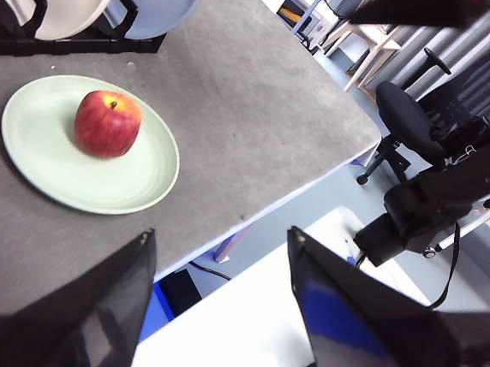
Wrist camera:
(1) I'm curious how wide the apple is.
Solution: 67 mm
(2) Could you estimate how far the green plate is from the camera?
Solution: 451 mm
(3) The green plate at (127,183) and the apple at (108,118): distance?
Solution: 82 mm
